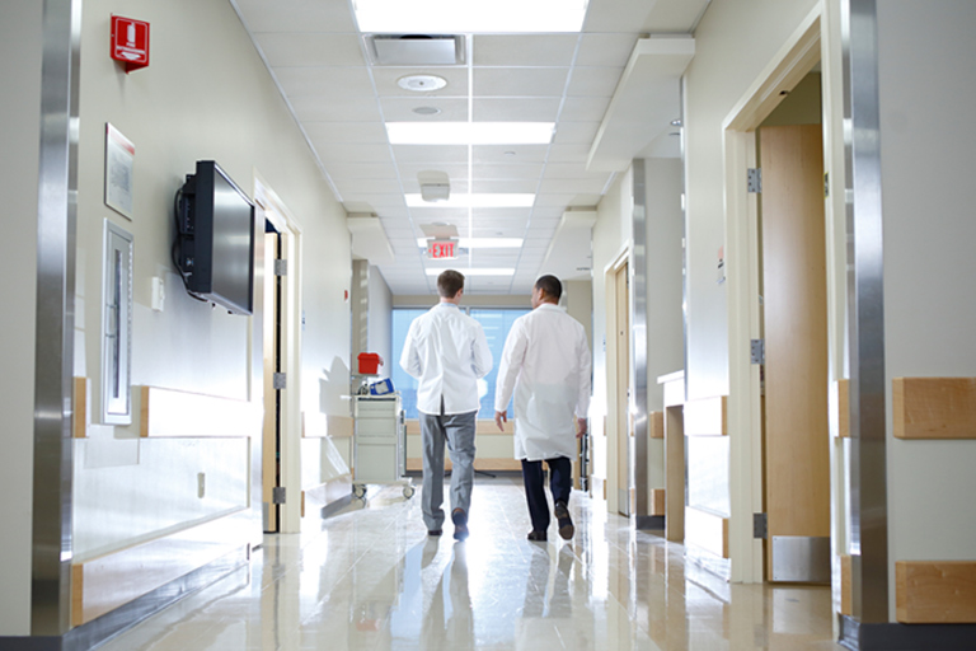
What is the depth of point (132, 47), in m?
2.910
